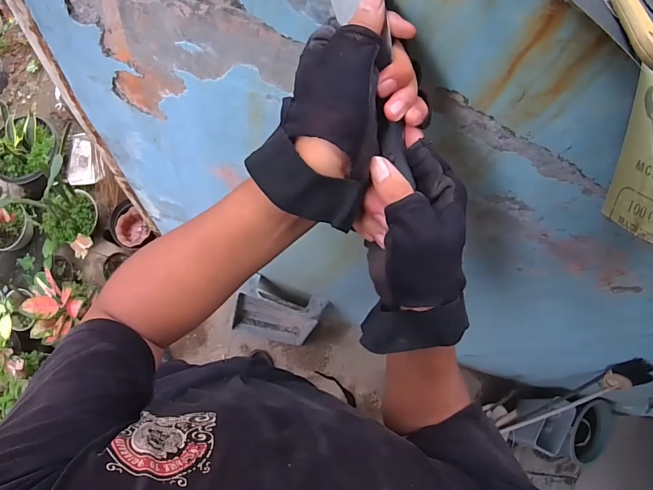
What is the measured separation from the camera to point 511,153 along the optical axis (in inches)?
14.96

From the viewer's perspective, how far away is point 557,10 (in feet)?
0.707

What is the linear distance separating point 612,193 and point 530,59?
0.121 m

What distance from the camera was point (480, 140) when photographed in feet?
1.235

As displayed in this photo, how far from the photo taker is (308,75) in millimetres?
252

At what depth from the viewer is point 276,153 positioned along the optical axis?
0.263m

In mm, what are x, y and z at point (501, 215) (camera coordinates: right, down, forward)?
(222, -31, 489)

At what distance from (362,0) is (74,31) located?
0.364m

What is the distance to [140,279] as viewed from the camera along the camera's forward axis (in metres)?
0.323

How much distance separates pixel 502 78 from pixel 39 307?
1.493 m

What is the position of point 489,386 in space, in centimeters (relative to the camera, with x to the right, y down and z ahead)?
(77.0, 66.4, 173.6)

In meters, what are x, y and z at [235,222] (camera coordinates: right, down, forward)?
(-0.065, -0.016, 0.289)

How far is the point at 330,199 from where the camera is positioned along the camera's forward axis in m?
0.274

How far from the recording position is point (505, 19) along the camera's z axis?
0.241 meters

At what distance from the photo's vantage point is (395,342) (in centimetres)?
31.4
